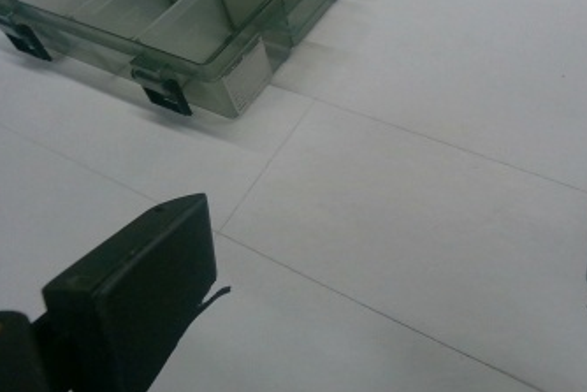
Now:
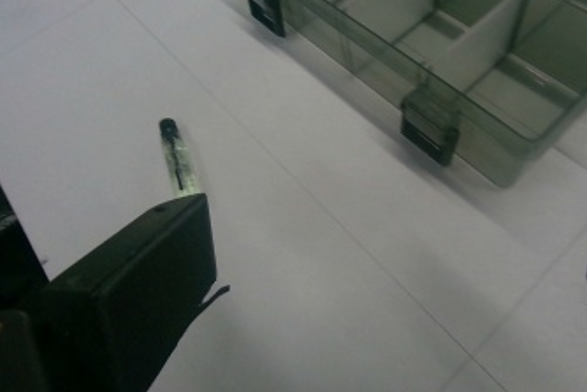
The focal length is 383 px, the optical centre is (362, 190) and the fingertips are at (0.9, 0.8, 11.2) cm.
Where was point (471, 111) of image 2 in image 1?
[168, 59]
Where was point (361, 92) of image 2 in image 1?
[123, 85]
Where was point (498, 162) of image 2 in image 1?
[213, 96]
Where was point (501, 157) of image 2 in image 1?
[206, 89]
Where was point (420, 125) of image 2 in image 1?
[151, 86]
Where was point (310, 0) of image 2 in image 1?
[55, 22]
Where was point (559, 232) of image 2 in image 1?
[277, 135]
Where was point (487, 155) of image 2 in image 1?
[205, 94]
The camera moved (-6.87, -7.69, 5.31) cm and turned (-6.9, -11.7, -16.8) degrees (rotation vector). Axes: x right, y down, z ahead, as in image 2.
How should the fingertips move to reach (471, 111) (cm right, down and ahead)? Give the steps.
Match in image 1: (168, 59)
Lens distortion: small
Without the rotation = (168, 59) rotated by (6.9, 11.7, 16.8) degrees = (300, -23)
Shift in x = 300 - 471 = -171 px
Pixels from centre = 300 - 362 = -62 px
Depth = (focal length * move right - pixels from centre * move ahead) / shift = (383 * (-6.87) - (-62) * 5.31) / (-171) = (-2631.21 - (-329.22)) / (-171) = -2301.99 / (-171) = 13.5 cm
Right of the camera = (x - centre x) * depth / focal length = (471 - 362) * 13.5 / 383 = 3.8 cm
Down from the camera = (y - centre y) * depth / focal length = (111 - 190) * 13.5 / 383 = -2.8 cm
From the fingertips = (right, down, depth) - fingertips = (3.8, -2.8, 13.5) - (0.9, 0.8, 11.2) = (2.9, -3.6, 2.3) cm
Would closing now pinch that exact spot? no
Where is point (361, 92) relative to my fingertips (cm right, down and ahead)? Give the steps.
Match in image 1: (123, 85)
Lens distortion: small
Without the rotation = (123, 85) rotated by (6.9, 11.7, 16.8) degrees = (255, -6)
Shift in x = 255 - 361 = -106 px
Pixels from centre = 255 - 362 = -107 px
Depth = (focal length * move right - pixels from centre * move ahead) / shift = (383 * (-6.87) - (-107) * 5.31) / (-106) = (-2631.21 - (-568.17)) / (-106) = -2063.04 / (-106) = 19.5 cm
Right of the camera = (x - centre x) * depth / focal length = (361 - 362) * 19.5 / 383 = -0.1 cm
Down from the camera = (y - centre y) * depth / focal length = (92 - 190) * 19.5 / 383 = -5.0 cm
From the fingertips = (right, down, depth) - fingertips = (-0.1, -5.0, 19.5) - (0.9, 0.8, 11.2) = (-1.0, -5.8, 8.3) cm
Would closing now pinch that exact spot? no
